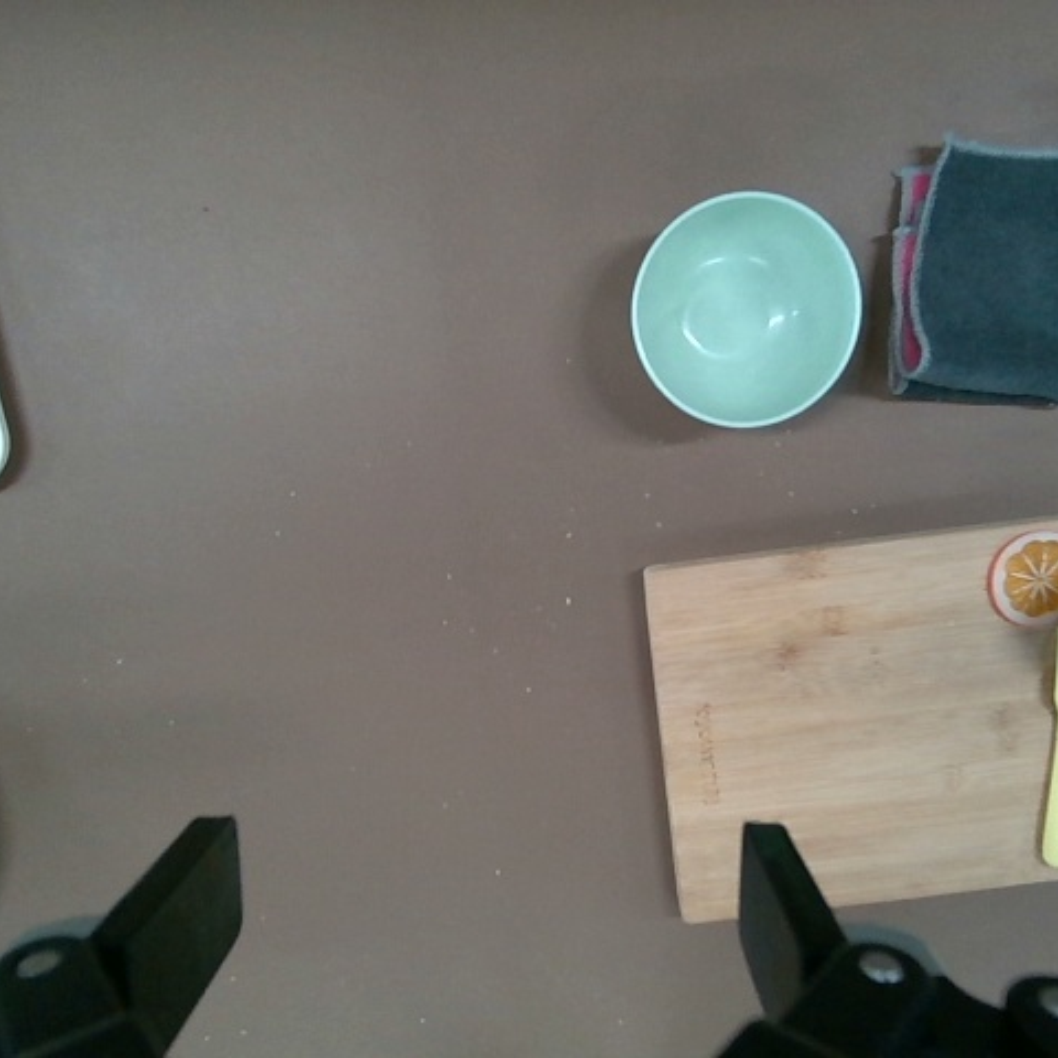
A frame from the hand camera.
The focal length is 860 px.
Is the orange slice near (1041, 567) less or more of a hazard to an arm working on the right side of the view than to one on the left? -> More
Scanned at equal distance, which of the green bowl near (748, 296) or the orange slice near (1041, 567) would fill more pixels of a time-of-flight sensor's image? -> The green bowl
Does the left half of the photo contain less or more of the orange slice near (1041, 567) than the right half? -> Less
